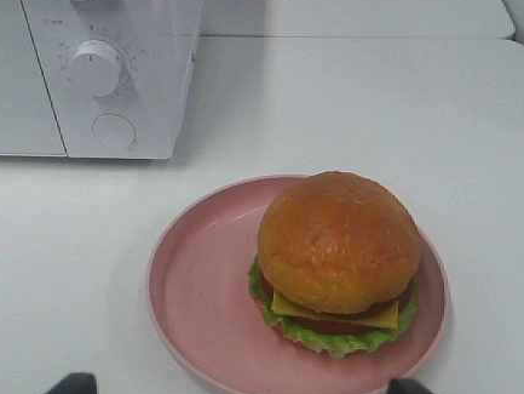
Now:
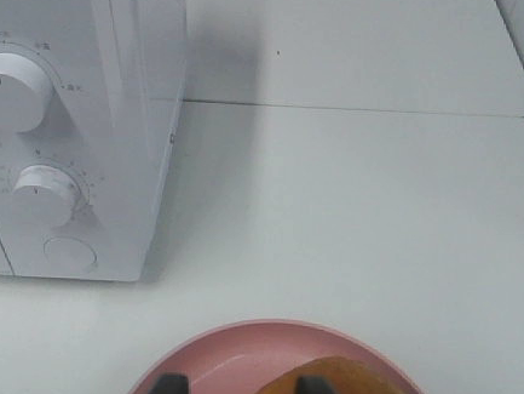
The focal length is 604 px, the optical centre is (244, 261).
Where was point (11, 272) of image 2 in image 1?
[65, 153]
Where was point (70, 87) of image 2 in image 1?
out of view
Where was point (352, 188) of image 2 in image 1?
[351, 93]
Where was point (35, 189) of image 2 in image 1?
[90, 57]
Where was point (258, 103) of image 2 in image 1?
[267, 35]
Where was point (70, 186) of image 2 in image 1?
[117, 57]
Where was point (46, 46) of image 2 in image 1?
out of view
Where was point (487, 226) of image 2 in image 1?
[468, 115]
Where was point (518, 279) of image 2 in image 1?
[495, 151]
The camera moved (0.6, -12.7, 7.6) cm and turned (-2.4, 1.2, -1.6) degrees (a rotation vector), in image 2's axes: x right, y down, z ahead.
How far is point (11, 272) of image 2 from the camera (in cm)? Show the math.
Same point in image 1: (65, 153)
Lens distortion: small
Without the rotation = (65, 153) rotated by (2.4, -1.2, 1.6) degrees = (53, 121)
Shift in y = 121 - 272 = -151 px
Pixels from centre = 121 - 261 = -140 px
Depth = (focal length · move down - pixels from centre · move ahead) / shift = (604 · (-12.7) - (-140) · 7.6) / (-151) = (-7670.8 - (-1064)) / (-151) = -6606.8 / (-151) = 43.8 cm
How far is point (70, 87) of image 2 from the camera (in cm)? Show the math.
Same point in image 1: out of view, so can't triangulate
Depth by eye ≈ 31.8 cm
